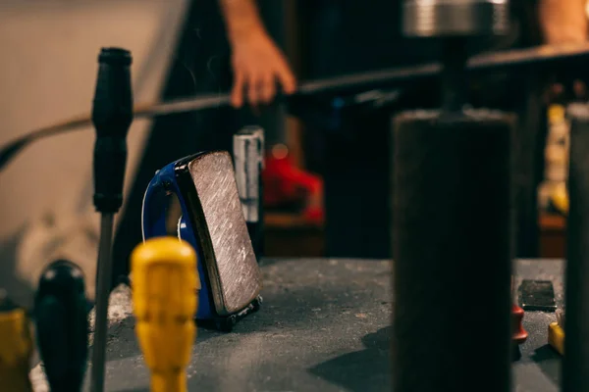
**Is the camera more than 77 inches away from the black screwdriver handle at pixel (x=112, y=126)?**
Nope

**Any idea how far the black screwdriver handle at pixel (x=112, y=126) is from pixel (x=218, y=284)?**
5.4 inches

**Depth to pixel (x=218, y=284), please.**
33.2 inches

